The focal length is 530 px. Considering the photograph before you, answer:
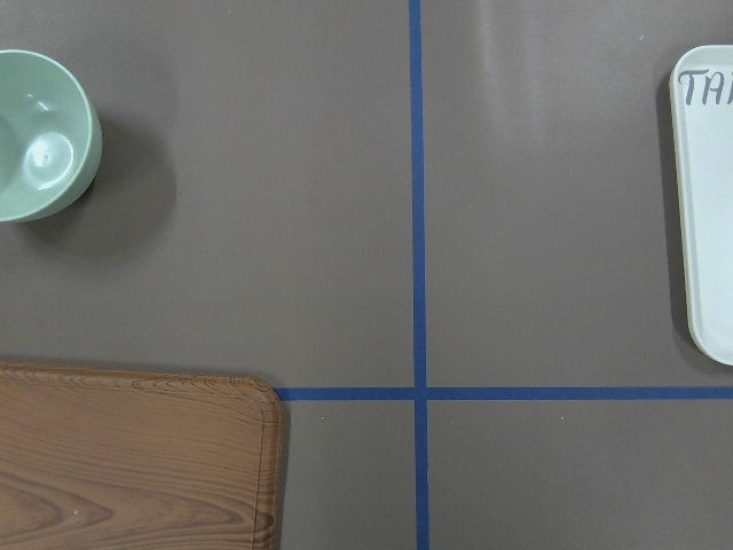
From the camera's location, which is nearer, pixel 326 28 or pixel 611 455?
pixel 611 455

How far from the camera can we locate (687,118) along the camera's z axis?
45.3 centimetres

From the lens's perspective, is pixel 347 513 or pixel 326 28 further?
pixel 326 28

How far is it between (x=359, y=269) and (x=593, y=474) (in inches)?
9.73

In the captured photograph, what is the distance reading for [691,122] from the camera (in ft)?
1.486

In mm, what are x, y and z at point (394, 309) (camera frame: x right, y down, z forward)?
(23, 26, 437)

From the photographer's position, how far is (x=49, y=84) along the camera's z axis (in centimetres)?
42.8

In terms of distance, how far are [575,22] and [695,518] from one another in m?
0.423

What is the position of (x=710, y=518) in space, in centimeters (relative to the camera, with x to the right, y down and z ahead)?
(26.9, 18.8, 41.4)

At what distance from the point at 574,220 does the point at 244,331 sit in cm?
28.8

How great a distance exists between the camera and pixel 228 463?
409 mm

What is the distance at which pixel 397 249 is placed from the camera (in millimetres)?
443

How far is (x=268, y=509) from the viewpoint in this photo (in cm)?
40.9

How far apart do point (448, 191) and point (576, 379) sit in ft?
0.608

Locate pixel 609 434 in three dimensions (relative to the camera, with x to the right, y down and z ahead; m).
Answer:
(0.193, 0.125, 0.423)

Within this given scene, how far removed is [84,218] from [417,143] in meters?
0.288

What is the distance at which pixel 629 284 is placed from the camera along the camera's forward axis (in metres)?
0.437

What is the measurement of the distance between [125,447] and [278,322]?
0.150 m

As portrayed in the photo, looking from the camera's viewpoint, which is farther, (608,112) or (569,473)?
(608,112)

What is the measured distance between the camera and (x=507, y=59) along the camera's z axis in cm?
46.3

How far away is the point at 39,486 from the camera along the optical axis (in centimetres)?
40.6
